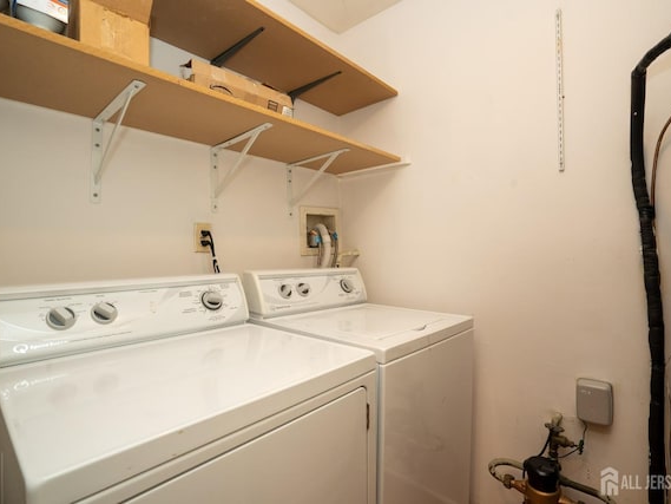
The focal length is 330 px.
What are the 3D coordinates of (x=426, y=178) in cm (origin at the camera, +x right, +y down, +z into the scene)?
(45, -36, 161)

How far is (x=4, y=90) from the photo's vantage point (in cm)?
95

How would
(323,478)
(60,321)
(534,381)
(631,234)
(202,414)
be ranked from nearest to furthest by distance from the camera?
1. (202,414)
2. (323,478)
3. (60,321)
4. (631,234)
5. (534,381)

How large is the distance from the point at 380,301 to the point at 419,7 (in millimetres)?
1499

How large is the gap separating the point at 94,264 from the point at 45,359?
39cm

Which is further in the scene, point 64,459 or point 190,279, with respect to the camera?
point 190,279

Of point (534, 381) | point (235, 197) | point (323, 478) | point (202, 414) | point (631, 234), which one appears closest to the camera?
point (202, 414)

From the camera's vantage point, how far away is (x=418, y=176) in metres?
1.64

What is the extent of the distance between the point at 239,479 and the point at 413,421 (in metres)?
0.56

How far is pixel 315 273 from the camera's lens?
1527 mm

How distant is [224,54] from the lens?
142 centimetres

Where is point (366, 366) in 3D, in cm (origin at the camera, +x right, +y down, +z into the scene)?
(8, 29, 83)

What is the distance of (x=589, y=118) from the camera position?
3.85 feet

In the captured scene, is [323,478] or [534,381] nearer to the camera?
[323,478]

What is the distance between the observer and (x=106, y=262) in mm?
1157

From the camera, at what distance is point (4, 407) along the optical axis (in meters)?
0.58

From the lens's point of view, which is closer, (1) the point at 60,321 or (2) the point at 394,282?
(1) the point at 60,321

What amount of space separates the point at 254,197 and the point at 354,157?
52cm

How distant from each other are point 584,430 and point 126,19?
1947mm

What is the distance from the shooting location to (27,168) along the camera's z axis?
1.03 metres

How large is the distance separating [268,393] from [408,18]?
6.12 feet

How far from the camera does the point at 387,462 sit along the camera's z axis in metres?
0.88

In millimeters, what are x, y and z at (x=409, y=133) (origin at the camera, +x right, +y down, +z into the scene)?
(380, -599, 1681)
